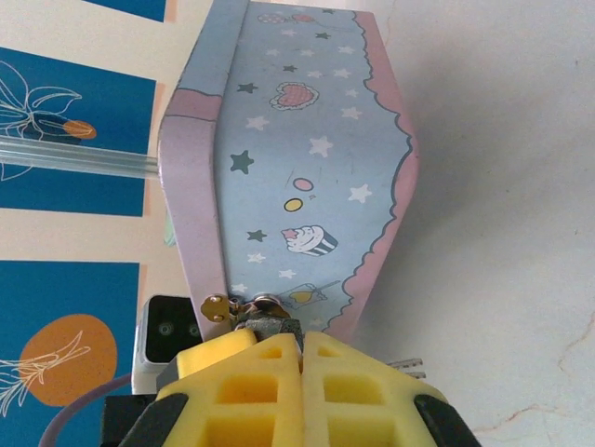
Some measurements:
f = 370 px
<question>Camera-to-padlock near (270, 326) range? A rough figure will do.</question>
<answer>6 in.</answer>
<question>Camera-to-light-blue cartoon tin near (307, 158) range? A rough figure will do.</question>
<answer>4 in.</answer>
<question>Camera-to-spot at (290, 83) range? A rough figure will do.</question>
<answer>5 in.</answer>
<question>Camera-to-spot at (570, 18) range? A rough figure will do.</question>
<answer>5 in.</answer>
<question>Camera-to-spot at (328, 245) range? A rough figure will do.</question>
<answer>5 in.</answer>
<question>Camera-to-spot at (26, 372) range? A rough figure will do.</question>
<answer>25 in.</answer>
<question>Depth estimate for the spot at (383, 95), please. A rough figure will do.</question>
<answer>5 in.</answer>
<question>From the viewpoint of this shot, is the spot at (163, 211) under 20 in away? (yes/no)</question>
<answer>No.</answer>
